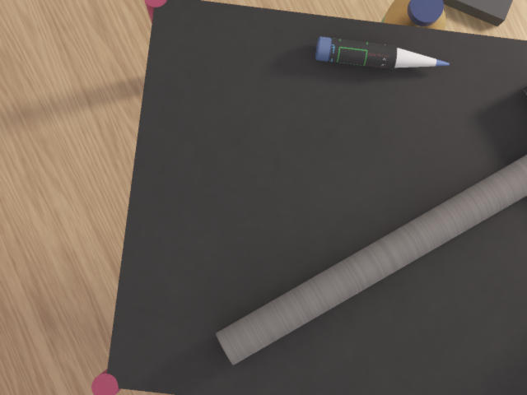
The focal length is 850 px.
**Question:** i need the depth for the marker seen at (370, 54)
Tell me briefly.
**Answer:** That's 60.6 centimetres.

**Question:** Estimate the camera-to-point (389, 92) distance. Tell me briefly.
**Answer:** Somewhere near 62.1 centimetres.

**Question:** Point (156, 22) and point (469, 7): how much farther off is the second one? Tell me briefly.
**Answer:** 26.2 centimetres behind.

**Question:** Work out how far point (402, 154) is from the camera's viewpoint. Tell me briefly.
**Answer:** 61.8 centimetres, roughly.

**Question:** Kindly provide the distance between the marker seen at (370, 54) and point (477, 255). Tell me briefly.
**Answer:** Around 16.3 centimetres, point to point.

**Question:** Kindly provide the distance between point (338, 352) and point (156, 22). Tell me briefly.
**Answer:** About 27.1 centimetres, straight-line.

